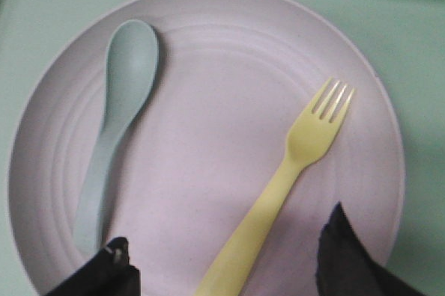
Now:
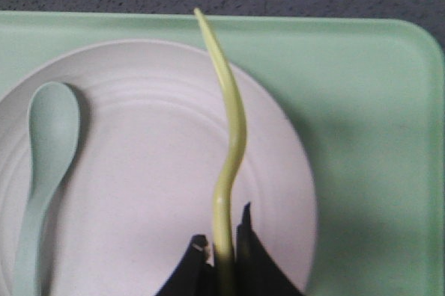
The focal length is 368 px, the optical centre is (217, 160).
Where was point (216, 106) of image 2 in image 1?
[298, 62]
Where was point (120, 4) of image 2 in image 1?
out of view
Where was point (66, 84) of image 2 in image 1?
[148, 23]
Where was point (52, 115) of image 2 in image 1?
[130, 53]
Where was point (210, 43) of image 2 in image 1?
moved
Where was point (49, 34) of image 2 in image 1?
out of view
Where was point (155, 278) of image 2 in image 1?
[217, 230]
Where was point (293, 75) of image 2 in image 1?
[384, 37]
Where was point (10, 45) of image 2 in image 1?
out of view
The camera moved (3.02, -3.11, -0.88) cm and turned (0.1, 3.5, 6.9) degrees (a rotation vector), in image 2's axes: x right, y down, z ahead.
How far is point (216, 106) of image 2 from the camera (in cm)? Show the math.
Match in image 1: (298, 62)
Lens distortion: small
With the camera's turn undone = (298, 62) rotated by (-0.1, -3.5, -6.9) degrees = (263, 56)
Shift in y = 56 - 106 = -50 px
Pixels from centre = 56 - 160 = -104 px
Depth = (focal length * move down - pixels from centre * move ahead) / shift = (368 * (-3.11) - (-104) * (-0.88)) / (-50) = (-1144.48 - 91.52) / (-50) = -1236 / (-50) = 24.7 cm
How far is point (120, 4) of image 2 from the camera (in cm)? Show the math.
Match in image 1: out of view, so can't triangulate
Depth ≈ 27.4 cm
